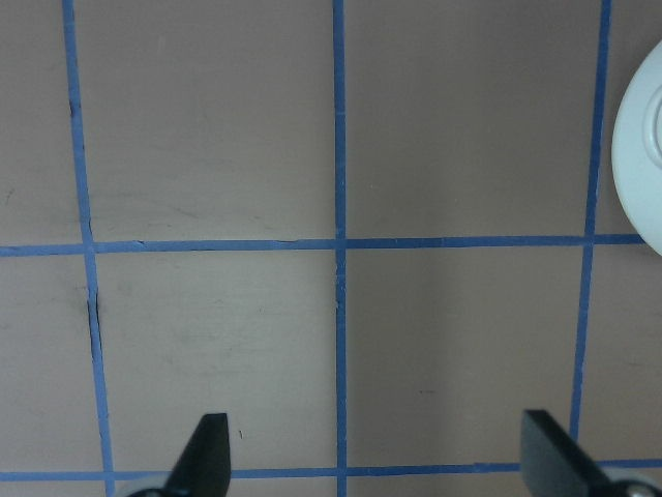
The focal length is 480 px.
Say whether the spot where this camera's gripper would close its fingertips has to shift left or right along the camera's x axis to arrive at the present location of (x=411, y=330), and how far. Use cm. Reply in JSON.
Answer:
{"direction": "right", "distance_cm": 6.3}

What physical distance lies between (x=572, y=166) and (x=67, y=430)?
56.3 cm

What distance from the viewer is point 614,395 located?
0.488 meters

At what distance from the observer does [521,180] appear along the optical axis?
0.453 m

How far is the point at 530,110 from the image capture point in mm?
443

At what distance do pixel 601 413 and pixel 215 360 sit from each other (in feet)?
1.305

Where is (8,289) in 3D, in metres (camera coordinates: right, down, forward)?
(-0.316, 0.040, 0.461)

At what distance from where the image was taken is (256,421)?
1.597ft

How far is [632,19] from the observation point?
0.432 metres

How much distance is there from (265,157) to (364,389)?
0.817 feet

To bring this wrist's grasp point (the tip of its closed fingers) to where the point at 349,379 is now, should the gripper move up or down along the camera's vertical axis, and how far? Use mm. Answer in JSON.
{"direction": "down", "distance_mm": 74}

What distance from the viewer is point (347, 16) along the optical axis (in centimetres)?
42.8

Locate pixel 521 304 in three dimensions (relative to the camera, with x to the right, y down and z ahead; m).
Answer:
(0.184, 0.056, 0.472)

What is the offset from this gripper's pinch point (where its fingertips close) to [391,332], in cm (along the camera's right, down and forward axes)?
(4.4, 2.6, 31.4)

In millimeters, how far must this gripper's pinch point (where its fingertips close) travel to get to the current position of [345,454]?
368

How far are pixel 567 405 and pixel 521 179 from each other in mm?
237

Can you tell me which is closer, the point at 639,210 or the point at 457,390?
the point at 639,210

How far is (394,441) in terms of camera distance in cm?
49.3

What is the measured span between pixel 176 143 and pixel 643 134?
1.368ft

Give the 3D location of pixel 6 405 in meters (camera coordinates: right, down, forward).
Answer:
(-0.332, 0.159, 0.480)

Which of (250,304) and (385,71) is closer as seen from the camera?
(385,71)

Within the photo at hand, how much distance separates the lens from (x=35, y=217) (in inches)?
17.76

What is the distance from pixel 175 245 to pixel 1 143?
18.3 centimetres

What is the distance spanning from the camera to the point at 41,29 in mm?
425

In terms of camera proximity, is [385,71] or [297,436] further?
[297,436]
